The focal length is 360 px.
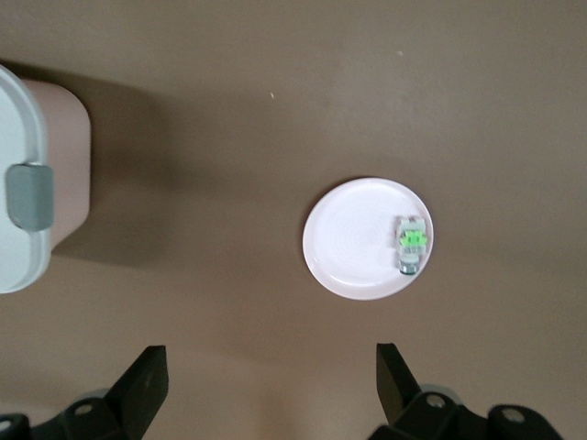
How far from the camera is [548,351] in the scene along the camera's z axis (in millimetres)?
586

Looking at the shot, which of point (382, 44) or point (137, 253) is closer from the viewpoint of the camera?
point (382, 44)

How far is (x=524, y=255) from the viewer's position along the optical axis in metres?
0.529

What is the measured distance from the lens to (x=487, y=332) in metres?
0.573

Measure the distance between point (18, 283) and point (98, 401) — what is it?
0.349 metres

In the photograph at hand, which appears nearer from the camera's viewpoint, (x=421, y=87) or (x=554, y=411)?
(x=421, y=87)

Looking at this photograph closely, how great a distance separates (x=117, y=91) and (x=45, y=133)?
0.150 meters

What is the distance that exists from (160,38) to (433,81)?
344 millimetres

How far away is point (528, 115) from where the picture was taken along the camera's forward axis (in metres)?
0.463

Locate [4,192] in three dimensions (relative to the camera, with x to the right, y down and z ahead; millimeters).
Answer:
(-276, -27, 333)

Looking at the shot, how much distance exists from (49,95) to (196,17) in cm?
18.8

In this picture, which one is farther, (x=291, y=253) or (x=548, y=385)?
(x=548, y=385)

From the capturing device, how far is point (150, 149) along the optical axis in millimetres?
475

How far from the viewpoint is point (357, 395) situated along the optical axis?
613 millimetres

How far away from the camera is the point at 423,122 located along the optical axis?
1.527 ft

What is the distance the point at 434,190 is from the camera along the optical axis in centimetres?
49.5

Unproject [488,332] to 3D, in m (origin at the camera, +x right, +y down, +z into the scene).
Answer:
(0.314, 0.181, 0.573)

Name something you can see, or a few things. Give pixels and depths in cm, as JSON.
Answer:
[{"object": "pink plate", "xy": [353, 248], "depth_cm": 51.9}, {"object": "white box", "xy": [24, 137], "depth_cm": 31.7}]
